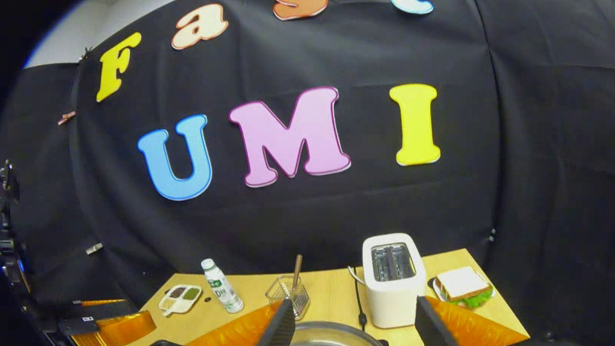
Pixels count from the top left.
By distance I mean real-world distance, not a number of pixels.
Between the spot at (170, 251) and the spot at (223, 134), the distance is 60.3 cm.
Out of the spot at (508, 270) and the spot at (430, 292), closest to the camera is the spot at (430, 292).
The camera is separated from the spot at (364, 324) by 45.5 cm.
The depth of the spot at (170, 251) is 89.9 cm.
